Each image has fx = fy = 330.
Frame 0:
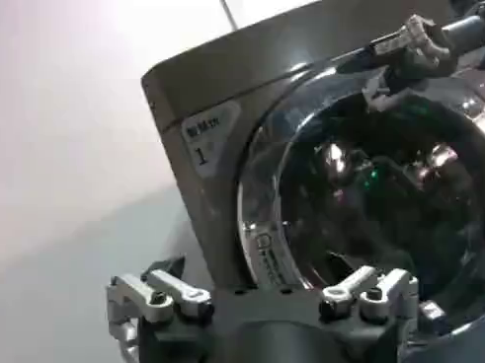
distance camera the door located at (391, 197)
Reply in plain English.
60.3 centimeters from the camera.

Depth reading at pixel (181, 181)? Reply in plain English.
Close to 63.0 centimeters.

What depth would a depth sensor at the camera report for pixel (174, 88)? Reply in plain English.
I'd estimate 64.6 centimeters.

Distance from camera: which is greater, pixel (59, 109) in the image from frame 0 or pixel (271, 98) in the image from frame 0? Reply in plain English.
Pixel (59, 109) in the image from frame 0 is further away.

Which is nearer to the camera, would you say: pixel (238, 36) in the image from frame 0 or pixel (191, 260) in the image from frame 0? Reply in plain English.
I'd say pixel (238, 36) in the image from frame 0.

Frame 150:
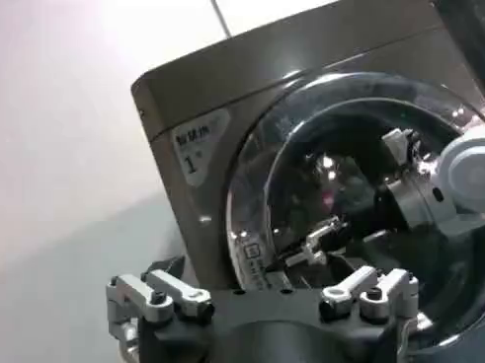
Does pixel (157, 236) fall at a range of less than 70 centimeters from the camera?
no

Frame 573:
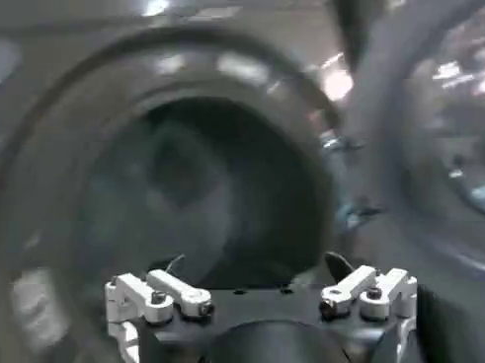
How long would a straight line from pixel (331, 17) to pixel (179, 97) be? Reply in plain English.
Best guess: 31.2 centimeters.

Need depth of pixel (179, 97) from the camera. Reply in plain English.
I'd estimate 44.1 centimeters.

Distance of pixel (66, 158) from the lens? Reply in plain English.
The depth is 38.8 centimeters.

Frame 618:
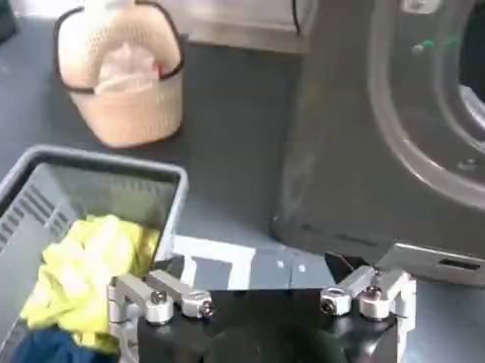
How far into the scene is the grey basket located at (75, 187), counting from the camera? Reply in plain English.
It's roughly 62.3 centimeters from the lens.

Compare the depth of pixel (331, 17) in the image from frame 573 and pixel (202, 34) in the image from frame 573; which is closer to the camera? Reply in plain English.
Pixel (202, 34) in the image from frame 573, I think.

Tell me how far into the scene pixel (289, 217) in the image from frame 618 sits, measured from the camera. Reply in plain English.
Close to 61.8 centimeters.

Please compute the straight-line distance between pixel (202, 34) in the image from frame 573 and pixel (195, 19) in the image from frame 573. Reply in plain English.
That's roughly 2.1 centimeters.

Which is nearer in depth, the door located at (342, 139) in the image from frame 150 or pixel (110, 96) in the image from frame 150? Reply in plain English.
Going with the door located at (342, 139) in the image from frame 150.

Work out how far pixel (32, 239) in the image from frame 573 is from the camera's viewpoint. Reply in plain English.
It's roughly 37.7 centimeters from the lens.

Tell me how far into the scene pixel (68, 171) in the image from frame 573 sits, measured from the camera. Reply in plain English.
39.0 centimeters from the camera.

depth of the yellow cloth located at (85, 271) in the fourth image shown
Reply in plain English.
Looks like 56.2 centimeters.

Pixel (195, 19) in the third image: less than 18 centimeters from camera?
no

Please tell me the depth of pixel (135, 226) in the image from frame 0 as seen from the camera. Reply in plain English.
The depth is 128.0 centimeters.

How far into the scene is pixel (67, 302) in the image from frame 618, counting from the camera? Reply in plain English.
55.1 centimeters or so.

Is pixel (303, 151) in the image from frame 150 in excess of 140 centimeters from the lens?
no

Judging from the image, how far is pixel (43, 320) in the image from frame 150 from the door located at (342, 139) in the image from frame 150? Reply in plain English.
~120.6 centimeters

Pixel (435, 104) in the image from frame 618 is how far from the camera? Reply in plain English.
Around 37.6 centimeters.

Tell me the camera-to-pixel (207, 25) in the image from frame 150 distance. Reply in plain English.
About 155.3 centimeters from the camera.

